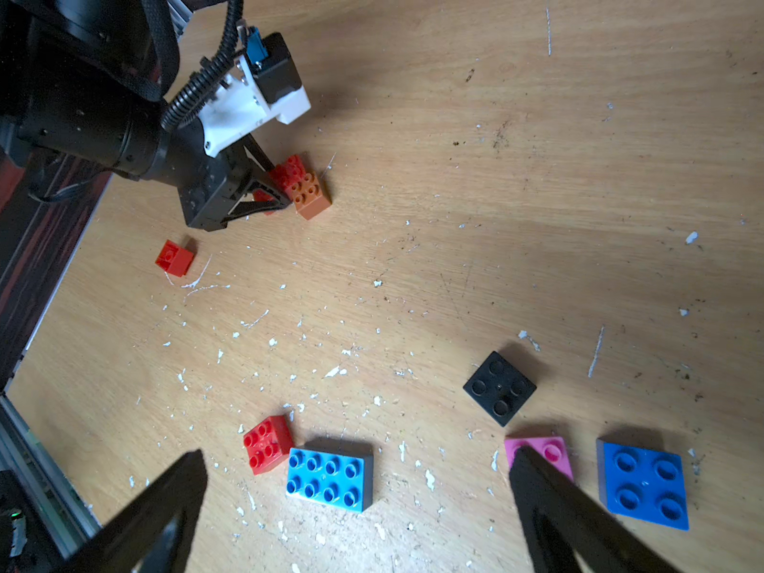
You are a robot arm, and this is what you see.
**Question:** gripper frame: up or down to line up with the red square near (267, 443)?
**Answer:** down

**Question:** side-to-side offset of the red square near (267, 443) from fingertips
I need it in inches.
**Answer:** 2.7 inches to the left

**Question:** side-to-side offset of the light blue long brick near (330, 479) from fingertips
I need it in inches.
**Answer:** 0.6 inches to the left

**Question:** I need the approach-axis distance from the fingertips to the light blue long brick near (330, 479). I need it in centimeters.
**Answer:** ~8.6 centimeters

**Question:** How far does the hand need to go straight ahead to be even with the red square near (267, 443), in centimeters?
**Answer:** ~11.7 centimeters

